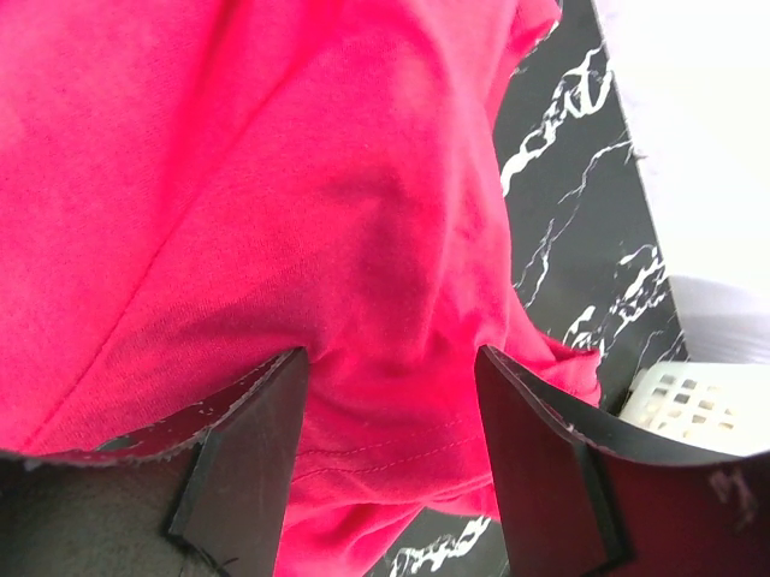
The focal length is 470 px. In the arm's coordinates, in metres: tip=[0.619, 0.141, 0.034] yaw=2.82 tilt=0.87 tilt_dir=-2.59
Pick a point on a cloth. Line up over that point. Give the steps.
Cloth: pixel (244, 180)
Spot straight below the gripper: (384, 355)
Gap right in the picture ≈ -0.037 m
Gap up in the picture ≈ 0.054 m
Picture right, in the arm's axes = (cos(yaw), sin(yaw)) = (cos(2.82), sin(2.82)) = (-0.949, 0.316)
Picture up, in the arm's axes = (-sin(yaw), cos(yaw)) = (-0.316, -0.949)
Move = gap right × picture right + gap up × picture up = -0.037 × (-0.949, 0.316) + 0.054 × (-0.316, -0.949) = (0.018, -0.063) m
Goal = tip + move = (0.619, 0.141) + (0.018, -0.063) = (0.637, 0.078) m
Distance to move = √(0.018² + (-0.063)²) = 0.066 m
Lined up before moving (within 0.02 m)? 0.066 ≥ 0.02, so no
